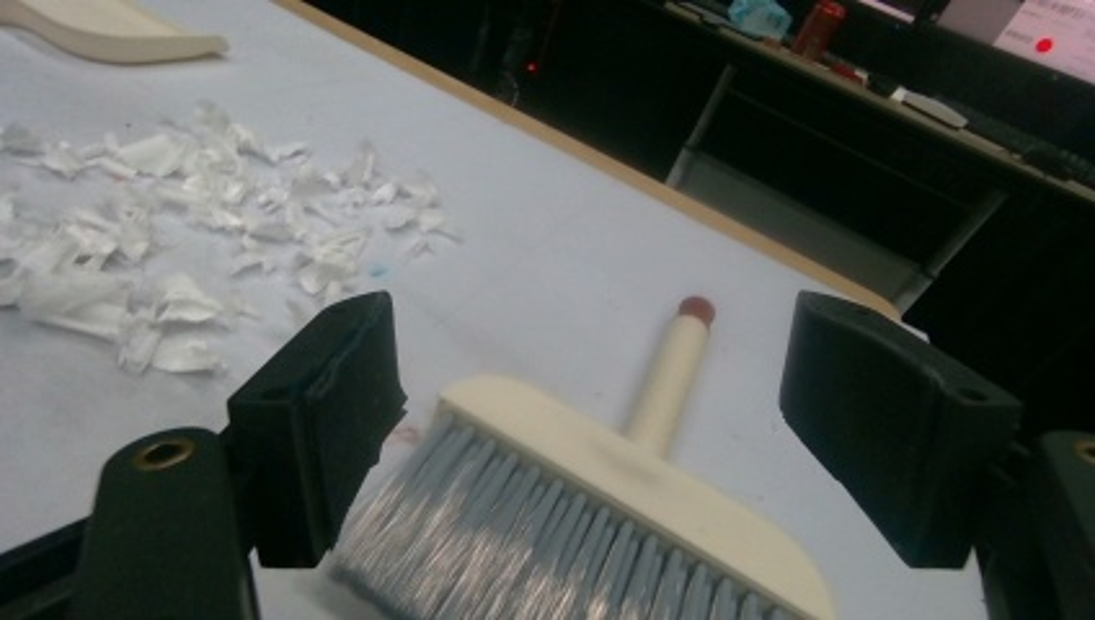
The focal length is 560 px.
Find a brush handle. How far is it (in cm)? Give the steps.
Position in the image: (670, 378)
Opposite edges: (653, 367), (692, 380)
Size in the image = sqrt((692 - 653)**2 + (380 - 367)**2) = 41 px
Actual size ~ 2.1 cm
Distance from the camera = focal length * actual size / size in the image = 560 * 2.1 / 41 = 28.7 cm
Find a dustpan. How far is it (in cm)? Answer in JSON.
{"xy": [143, 42], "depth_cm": 37.7}
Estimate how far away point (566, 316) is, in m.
0.317
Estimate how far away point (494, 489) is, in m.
0.199
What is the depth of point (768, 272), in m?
0.451
